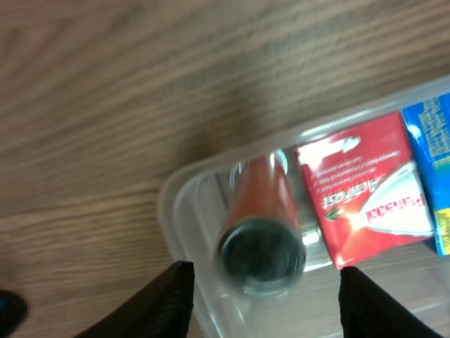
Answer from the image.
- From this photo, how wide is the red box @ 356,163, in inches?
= 2.8
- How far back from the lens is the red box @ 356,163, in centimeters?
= 19.5
